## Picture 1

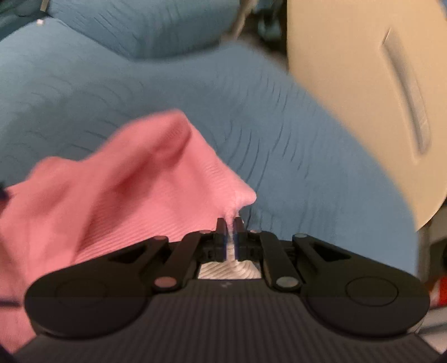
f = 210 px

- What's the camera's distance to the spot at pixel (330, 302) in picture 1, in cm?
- About 5.0 cm
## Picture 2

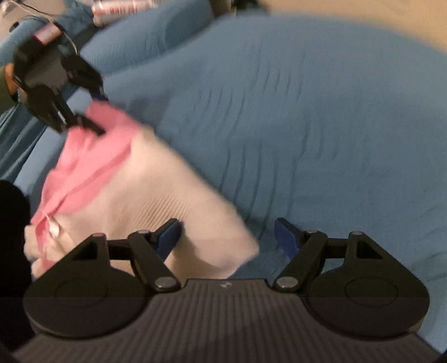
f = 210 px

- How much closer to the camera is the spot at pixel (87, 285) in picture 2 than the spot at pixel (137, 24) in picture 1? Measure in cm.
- 18.4 cm
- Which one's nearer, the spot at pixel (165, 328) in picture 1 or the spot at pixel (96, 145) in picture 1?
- The spot at pixel (165, 328) in picture 1
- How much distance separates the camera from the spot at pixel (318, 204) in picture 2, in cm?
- About 15.5 cm
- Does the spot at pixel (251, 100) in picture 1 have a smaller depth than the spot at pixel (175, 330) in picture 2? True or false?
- False
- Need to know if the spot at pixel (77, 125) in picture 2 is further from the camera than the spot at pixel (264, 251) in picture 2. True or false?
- True
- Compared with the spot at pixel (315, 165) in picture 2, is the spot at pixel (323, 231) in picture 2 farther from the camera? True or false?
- False
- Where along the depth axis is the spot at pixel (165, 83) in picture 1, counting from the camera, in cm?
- About 30.6 cm
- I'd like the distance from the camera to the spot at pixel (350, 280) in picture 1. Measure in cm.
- About 5.6 cm
